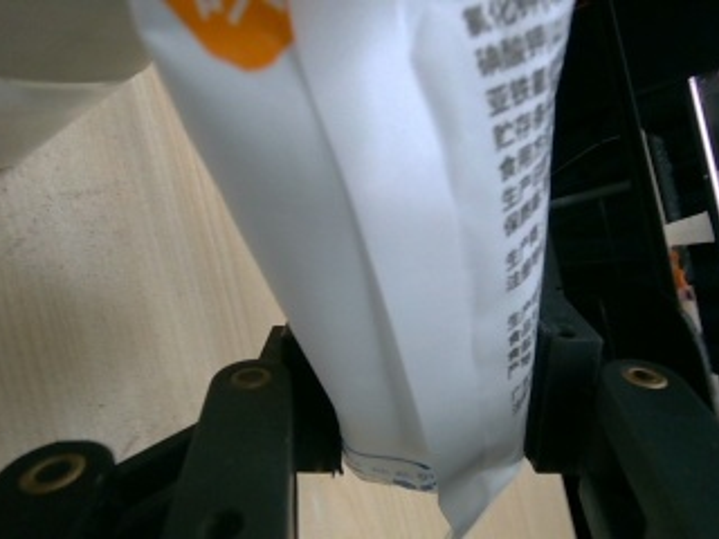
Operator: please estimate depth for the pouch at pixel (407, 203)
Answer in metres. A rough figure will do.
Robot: 0.05 m, roughly.
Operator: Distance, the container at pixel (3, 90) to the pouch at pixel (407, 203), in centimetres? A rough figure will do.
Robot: That's roughly 9 cm.
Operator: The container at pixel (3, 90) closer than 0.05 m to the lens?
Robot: no
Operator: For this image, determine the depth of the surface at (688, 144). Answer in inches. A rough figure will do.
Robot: Close to 73 in.
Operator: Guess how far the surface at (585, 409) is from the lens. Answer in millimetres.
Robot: I'd estimate 75 mm.
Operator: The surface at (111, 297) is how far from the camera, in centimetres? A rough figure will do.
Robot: About 17 cm.
